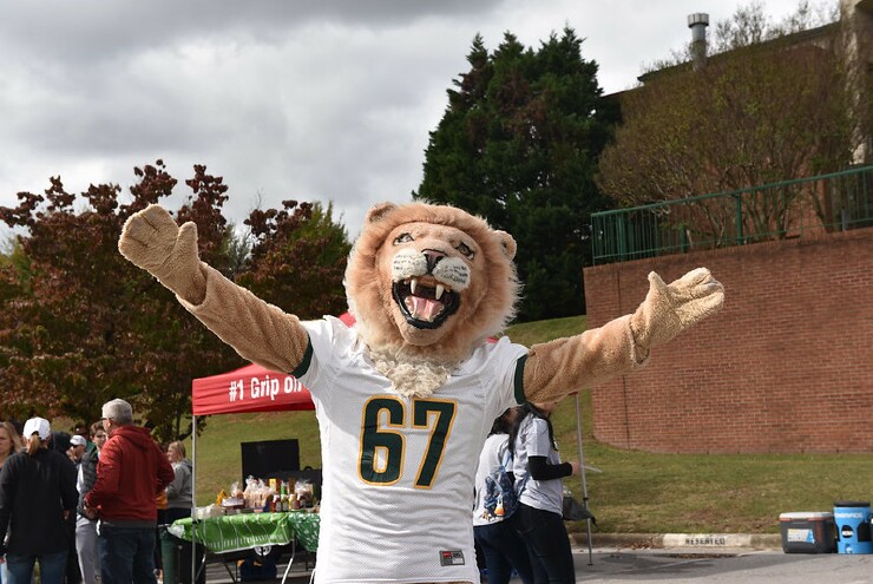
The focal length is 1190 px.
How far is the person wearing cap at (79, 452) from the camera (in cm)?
1299.2
